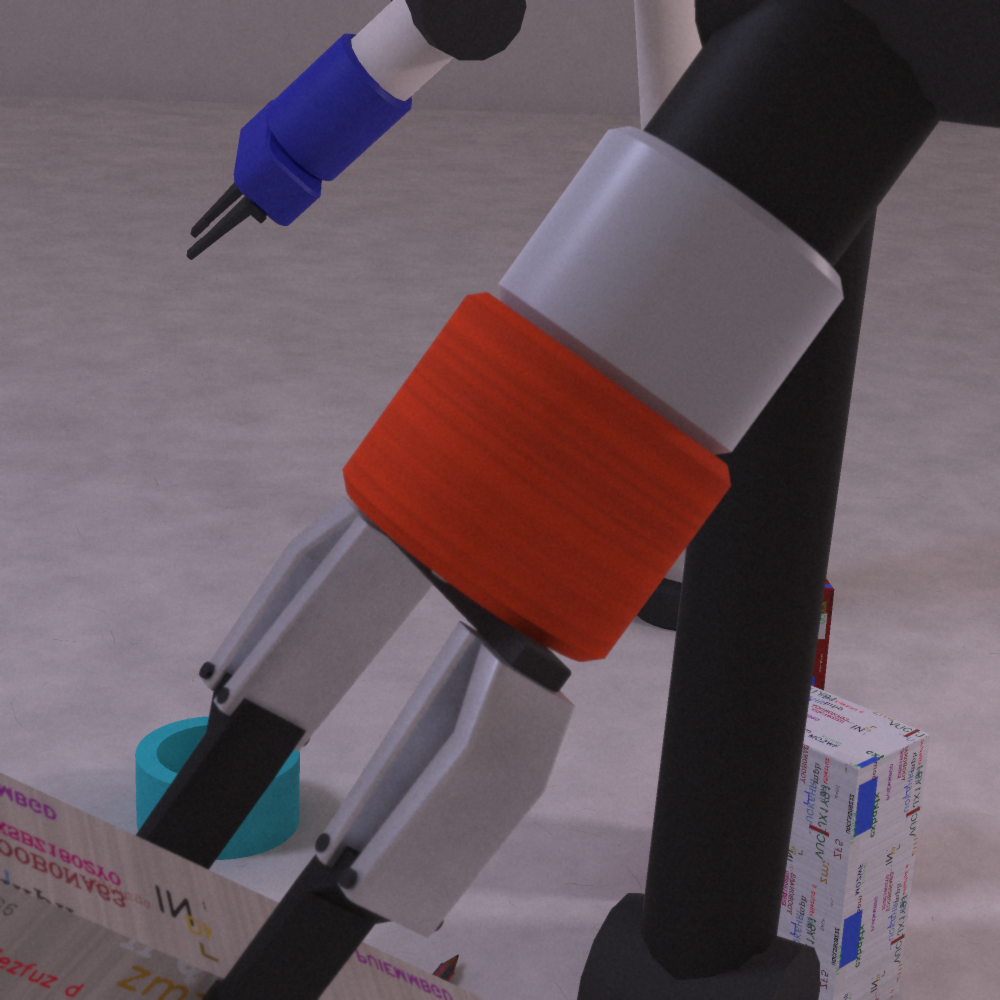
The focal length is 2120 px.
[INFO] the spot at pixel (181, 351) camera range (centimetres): 233
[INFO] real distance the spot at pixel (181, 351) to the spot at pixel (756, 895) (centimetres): 159
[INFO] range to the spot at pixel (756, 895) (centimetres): 83
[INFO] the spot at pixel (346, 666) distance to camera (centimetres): 54
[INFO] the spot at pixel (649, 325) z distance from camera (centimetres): 47
